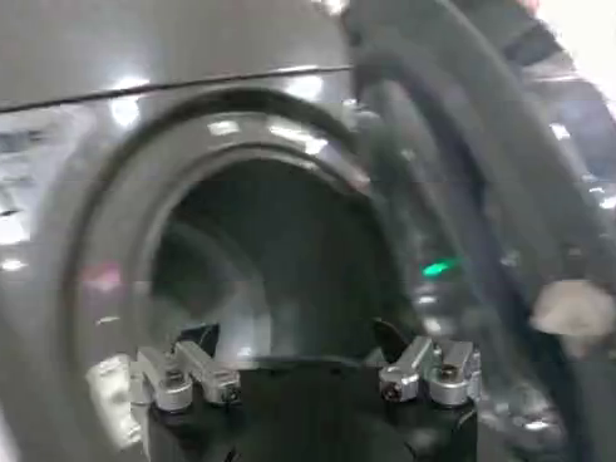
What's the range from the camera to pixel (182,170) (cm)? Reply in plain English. It's roughly 44.8 cm from the lens.
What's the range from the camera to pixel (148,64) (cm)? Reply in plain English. It's roughly 48.2 cm from the lens.
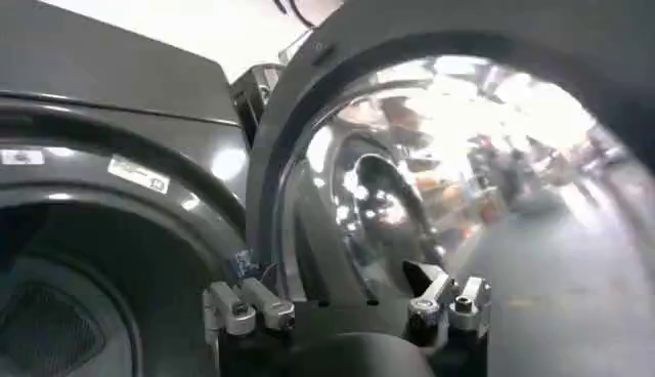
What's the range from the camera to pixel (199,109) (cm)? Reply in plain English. It's roughly 53.0 cm from the lens.
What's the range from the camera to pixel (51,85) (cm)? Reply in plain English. It's roughly 36.9 cm from the lens.
